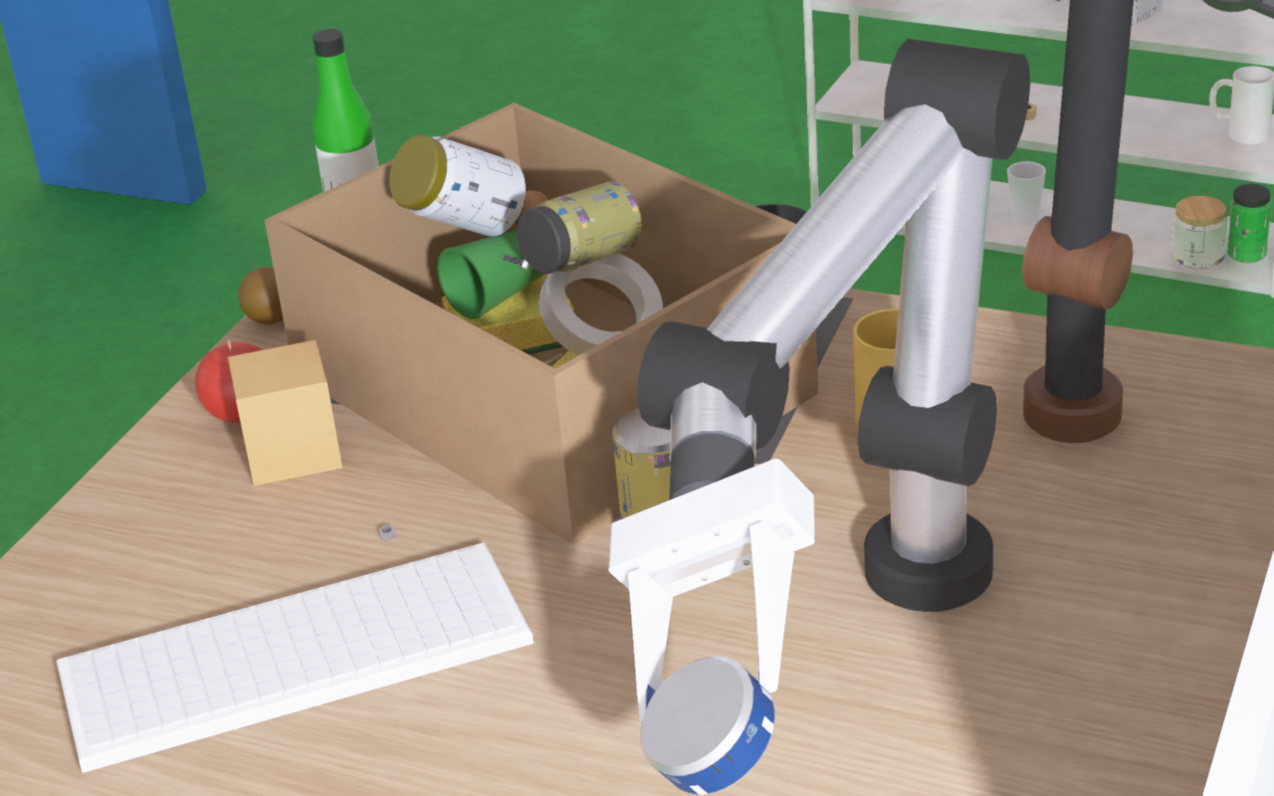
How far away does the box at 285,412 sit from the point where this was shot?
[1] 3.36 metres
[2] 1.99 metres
[2]
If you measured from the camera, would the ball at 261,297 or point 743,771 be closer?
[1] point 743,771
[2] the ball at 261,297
[1]
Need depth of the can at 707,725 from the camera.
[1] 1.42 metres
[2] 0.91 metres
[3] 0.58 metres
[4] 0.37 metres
[1]
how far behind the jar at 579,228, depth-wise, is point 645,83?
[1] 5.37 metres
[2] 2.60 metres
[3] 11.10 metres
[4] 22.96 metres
[2]
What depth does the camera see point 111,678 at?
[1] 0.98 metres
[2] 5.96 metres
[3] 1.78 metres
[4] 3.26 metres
[3]
